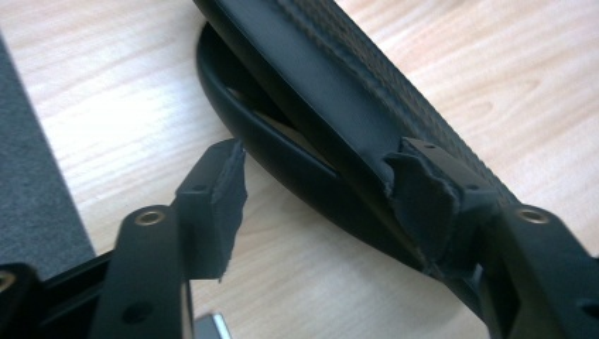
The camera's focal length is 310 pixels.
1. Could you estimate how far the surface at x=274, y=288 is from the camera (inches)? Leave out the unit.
6.9
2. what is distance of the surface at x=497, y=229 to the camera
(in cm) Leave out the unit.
7.2
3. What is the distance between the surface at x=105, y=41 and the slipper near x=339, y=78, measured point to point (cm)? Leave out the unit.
15.3
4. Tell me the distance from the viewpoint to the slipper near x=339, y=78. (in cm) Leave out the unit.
14.6
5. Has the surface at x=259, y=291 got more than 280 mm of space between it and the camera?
no
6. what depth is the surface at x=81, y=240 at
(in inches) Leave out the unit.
29.8
